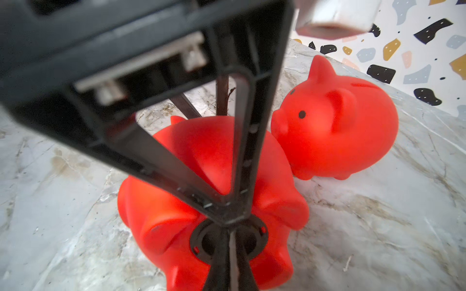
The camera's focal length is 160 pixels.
- sideways + vertical offset from gripper axis to the red piggy bank at x=335, y=118
Answer in mm.
- Right by 85 mm / up by 46 mm.
- Tell me how much farther the gripper must advance to line up with the red piggy bank at x=335, y=118. Answer in mm.
- Approx. 66 mm.
